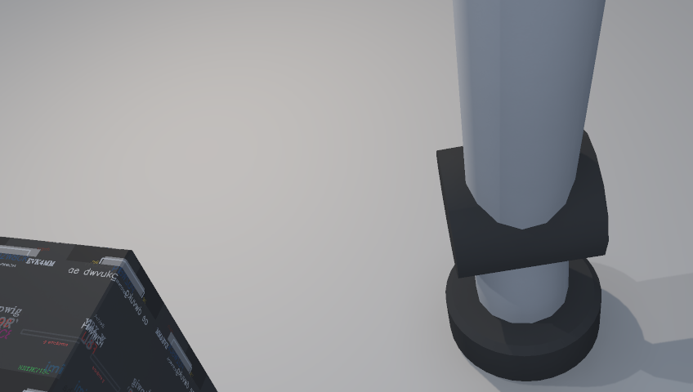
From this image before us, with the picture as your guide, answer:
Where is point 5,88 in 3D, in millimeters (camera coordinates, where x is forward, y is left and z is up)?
(773, 340, 107)

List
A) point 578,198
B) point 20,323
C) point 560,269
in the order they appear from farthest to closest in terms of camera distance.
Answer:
point 560,269 > point 578,198 > point 20,323

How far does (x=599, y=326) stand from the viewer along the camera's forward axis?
459 millimetres

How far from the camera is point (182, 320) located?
1.731ft

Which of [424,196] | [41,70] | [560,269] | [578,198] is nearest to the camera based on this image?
[578,198]

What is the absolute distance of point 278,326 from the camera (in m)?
0.51

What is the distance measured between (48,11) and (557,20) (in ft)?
2.47

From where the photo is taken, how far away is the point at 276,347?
1.633 ft

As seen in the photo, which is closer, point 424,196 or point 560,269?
point 560,269

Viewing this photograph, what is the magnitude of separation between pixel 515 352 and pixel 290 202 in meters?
0.22

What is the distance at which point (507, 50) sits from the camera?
10.22 inches

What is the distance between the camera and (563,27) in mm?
249

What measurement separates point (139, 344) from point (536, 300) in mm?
221

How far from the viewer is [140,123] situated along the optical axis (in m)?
0.69

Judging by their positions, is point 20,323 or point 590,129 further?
point 590,129

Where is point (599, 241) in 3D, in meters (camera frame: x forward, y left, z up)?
(0.374, -0.122, -0.022)

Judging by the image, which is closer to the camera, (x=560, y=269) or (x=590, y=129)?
(x=560, y=269)

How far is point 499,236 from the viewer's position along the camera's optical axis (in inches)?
14.65

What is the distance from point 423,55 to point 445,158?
1.025 feet

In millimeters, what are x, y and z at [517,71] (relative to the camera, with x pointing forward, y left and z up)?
(268, -59, 43)

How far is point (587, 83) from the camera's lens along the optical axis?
0.29m

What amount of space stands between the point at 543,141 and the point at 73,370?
0.19 meters

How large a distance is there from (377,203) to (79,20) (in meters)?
0.46
